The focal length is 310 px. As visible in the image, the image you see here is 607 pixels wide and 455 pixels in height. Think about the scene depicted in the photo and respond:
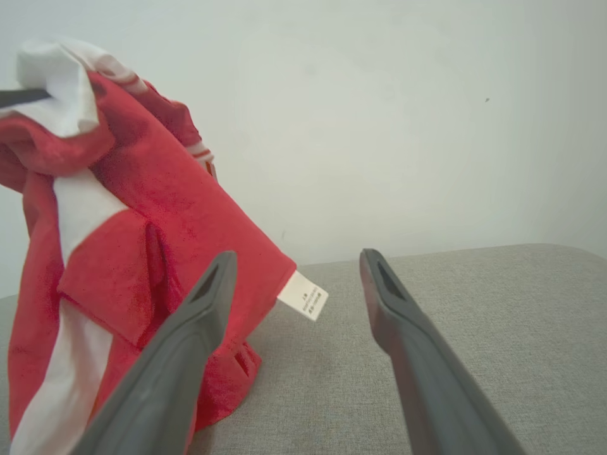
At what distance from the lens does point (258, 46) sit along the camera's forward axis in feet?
1.774

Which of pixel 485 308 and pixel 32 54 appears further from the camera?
pixel 485 308

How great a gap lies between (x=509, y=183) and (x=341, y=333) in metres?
0.464

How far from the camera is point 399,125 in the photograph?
55.6cm

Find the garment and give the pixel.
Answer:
(157,214)

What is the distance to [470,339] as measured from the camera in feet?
0.934

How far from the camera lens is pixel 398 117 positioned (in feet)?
1.812

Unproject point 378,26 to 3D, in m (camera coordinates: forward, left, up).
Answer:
(0.512, -0.120, 0.321)

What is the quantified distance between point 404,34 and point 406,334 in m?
0.567

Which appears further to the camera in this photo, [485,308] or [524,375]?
[485,308]

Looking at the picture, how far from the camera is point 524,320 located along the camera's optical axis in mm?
298

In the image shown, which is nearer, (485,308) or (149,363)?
(149,363)

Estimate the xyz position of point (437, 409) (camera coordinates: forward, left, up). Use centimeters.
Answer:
(5.8, -2.6, -3.6)

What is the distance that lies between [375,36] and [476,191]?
323 millimetres

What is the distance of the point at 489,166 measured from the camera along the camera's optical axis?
1.837ft

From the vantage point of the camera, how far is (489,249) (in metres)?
0.461

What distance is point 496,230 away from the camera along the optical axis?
0.596m

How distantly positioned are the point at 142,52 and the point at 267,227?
38.0cm
